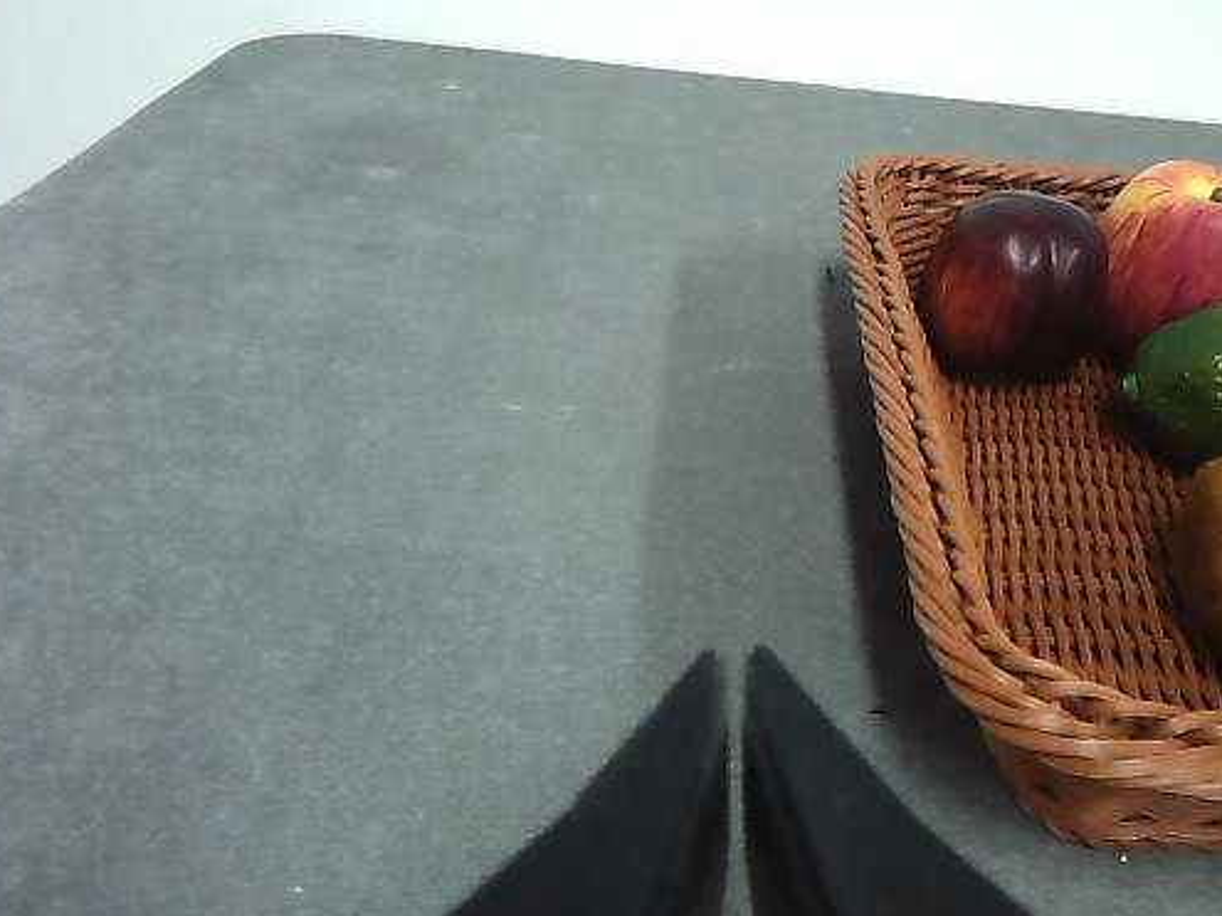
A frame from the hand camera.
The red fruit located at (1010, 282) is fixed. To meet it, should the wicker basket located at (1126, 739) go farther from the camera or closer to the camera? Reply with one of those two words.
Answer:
Farther.
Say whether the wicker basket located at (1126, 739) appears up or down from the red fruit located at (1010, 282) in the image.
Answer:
Down.
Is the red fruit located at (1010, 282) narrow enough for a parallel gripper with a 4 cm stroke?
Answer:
No.
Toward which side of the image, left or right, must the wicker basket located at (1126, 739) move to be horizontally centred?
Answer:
Left.
